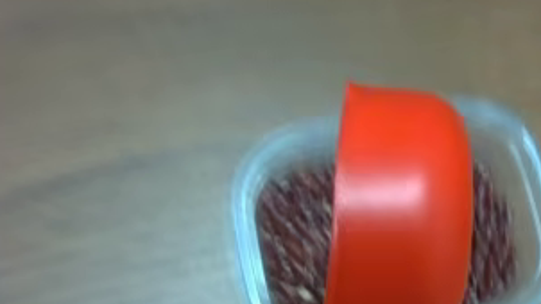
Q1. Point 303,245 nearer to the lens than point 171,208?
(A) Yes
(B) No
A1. A

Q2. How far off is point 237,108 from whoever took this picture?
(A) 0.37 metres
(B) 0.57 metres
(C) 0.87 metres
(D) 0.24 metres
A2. A

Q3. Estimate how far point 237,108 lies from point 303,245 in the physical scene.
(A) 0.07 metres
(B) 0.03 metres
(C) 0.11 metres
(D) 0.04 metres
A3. C

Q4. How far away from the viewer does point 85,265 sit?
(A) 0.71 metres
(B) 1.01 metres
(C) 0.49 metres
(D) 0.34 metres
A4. D

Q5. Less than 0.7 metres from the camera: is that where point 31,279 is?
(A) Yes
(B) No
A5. A

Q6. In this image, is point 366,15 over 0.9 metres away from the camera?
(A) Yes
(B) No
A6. B

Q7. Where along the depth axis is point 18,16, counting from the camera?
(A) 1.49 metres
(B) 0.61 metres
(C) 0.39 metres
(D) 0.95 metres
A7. C

